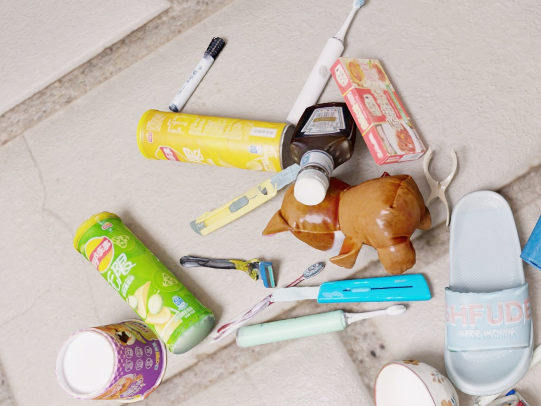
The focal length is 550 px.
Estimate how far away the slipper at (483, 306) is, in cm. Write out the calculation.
Opposite edges: (488, 190), (488, 395)
Physical span across the line of sight ≈ 24.0 cm
Apparent span = 395 - 190 = 205 px
Depth = focal length * physical span / apparent span = 550 * 24.0 / 205 = 64.4 cm
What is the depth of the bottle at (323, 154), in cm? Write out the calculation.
Opposite edges: (318, 104), (318, 204)
Physical span across the line of sight ≈ 12.4 cm
Apparent span = 204 - 104 = 100 px
Depth = focal length * physical span / apparent span = 550 * 12.4 / 100 = 68.2 cm
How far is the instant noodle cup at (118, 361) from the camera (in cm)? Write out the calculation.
Opposite edges: (55, 362), (167, 362)
Physical span across the line of sight ≈ 14.3 cm
Apparent span = 167 - 55 = 112 px
Depth = focal length * physical span / apparent span = 550 * 14.3 / 112 = 70.2 cm
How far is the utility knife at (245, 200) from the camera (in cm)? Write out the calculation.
Opposite edges: (194, 231), (298, 172)
Physical span across the line of sight ≈ 16.1 cm
Apparent span = sqrt((298 - 194)^2 + (231 - 172)^2) = 120 px
Depth = focal length * physical span / apparent span = 550 * 16.1 / 120 = 73.8 cm
